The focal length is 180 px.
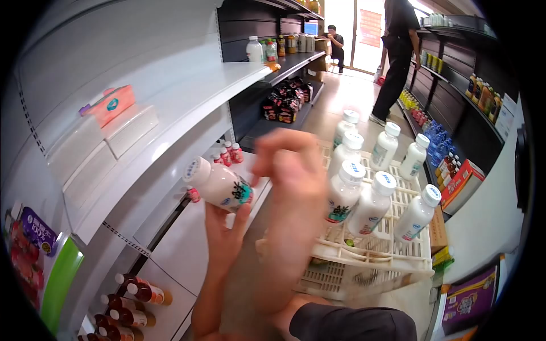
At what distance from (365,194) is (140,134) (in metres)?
0.453

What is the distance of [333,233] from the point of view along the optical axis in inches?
11.83

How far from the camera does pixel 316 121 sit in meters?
3.190

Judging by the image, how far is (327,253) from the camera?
0.263 meters

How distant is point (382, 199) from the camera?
9.06 inches

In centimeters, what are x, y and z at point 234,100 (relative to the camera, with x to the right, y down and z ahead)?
(-20.4, -50.4, 121.4)

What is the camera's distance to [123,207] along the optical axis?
1.611 feet

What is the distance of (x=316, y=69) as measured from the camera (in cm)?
203.9

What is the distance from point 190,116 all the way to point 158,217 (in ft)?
2.385

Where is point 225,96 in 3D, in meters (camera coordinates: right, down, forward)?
(-0.101, -0.196, 0.444)

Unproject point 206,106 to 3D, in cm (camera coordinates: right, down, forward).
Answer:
(-13.8, -15.4, 40.0)

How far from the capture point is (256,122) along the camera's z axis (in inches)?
55.37

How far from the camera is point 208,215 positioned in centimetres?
26.5

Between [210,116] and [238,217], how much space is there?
728mm

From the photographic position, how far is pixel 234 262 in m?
0.257

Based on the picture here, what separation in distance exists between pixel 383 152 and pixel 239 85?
0.444 m

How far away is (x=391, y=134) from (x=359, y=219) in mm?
230
